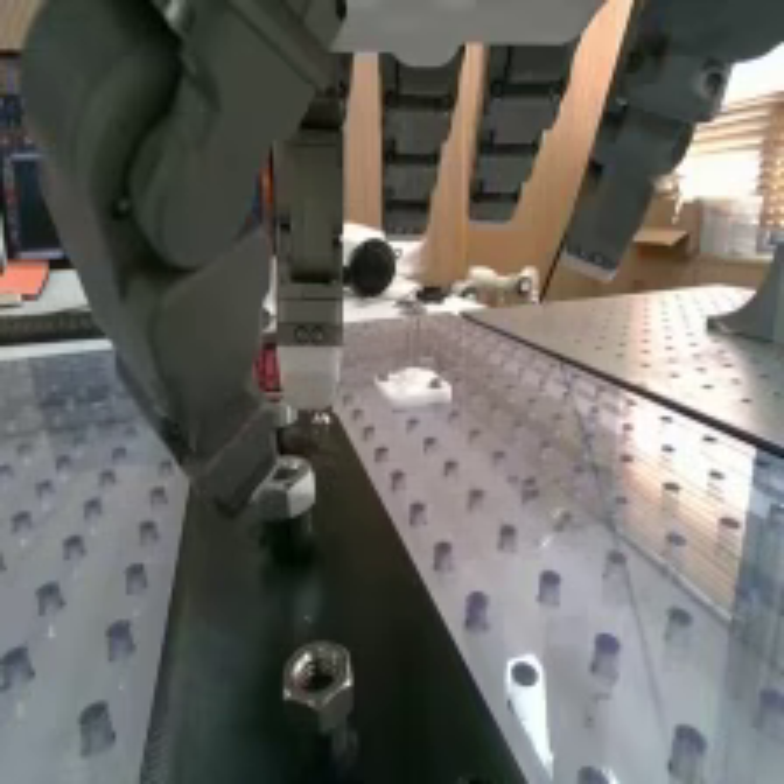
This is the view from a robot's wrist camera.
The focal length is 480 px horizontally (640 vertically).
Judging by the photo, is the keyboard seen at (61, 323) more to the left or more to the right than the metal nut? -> left
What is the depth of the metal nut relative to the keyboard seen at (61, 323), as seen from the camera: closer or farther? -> closer
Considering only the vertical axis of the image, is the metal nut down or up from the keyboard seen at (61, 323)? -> down
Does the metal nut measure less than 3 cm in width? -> Yes
